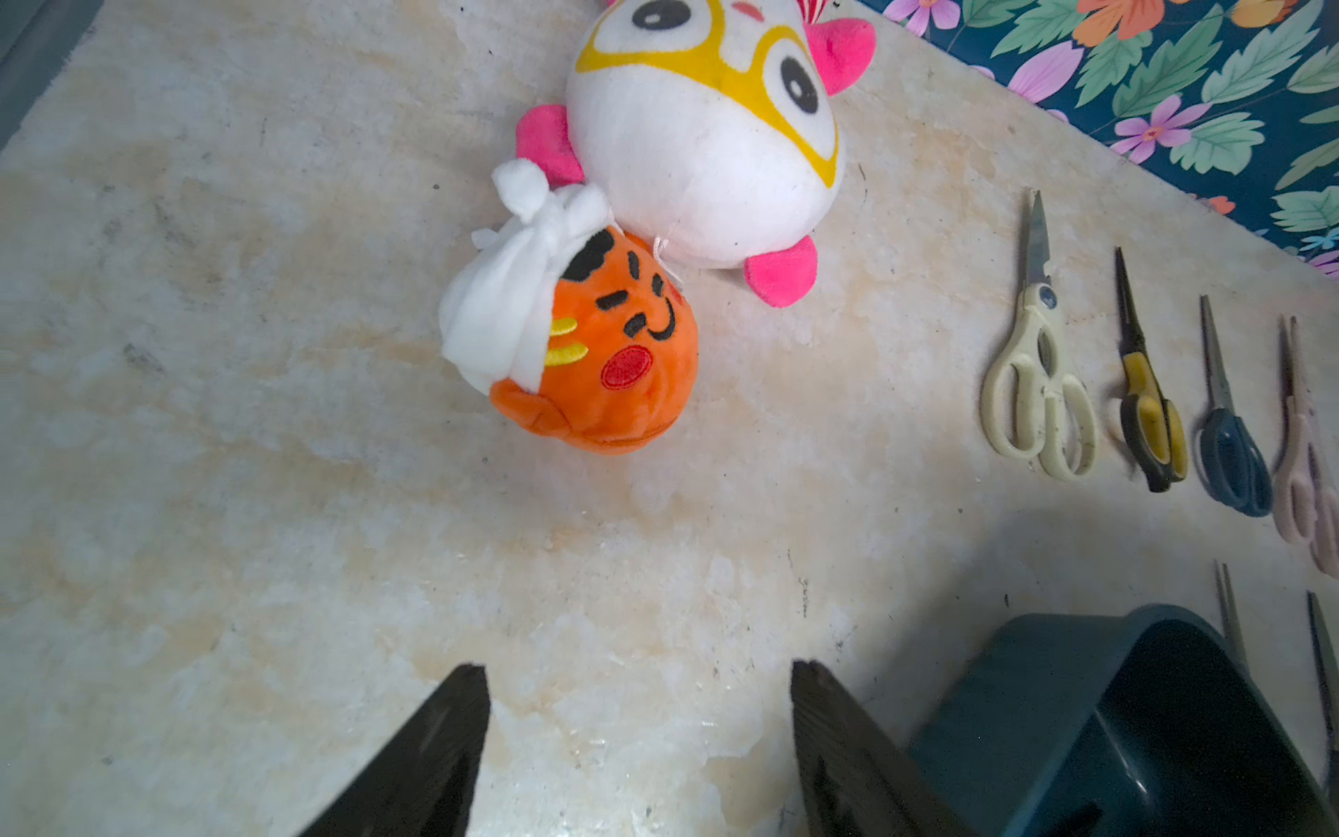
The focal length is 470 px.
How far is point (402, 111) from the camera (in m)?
0.214
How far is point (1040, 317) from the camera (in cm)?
30.2
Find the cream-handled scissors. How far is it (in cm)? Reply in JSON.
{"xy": [1053, 396], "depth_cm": 29.1}
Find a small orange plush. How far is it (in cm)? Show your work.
Pixel: (621, 361)
Endpoints: (562, 439), (665, 272)
Span in the image = √((665 − 562)² + (439 − 272)²) = 196 px
True span ≈ 7.0 cm
Depth = focal length × true span ÷ span in the image = 470 × 7.0 ÷ 196 = 16.8 cm
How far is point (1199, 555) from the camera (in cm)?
31.5
